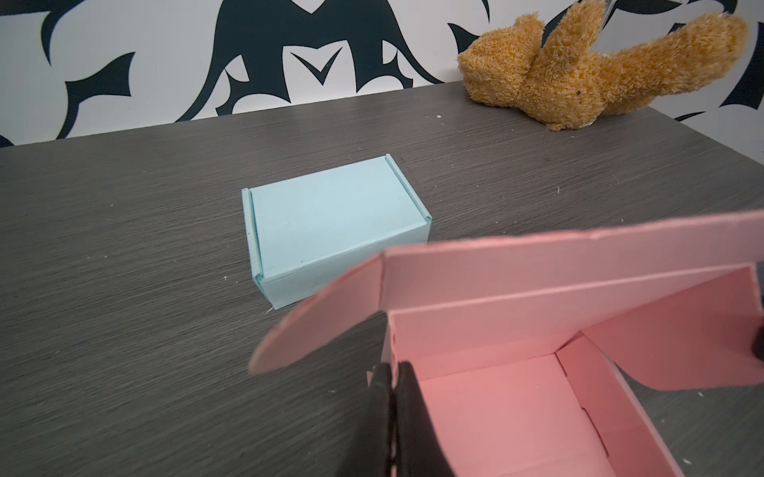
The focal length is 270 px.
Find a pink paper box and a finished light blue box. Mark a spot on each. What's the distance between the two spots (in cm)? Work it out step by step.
Pink paper box: at (537, 398), depth ≈ 19.1 cm
Finished light blue box: at (324, 219), depth ≈ 23.8 cm
Offset in the image plane ≈ 20.3 cm
Depth offset = 23.8 - 19.1 = 4.7 cm
Distance = √(offset in the image plane² + depth offset²) = √(20.3² + 4.7²) = 20.8 cm
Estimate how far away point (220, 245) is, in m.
0.268
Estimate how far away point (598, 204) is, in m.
0.323
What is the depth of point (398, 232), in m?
0.234
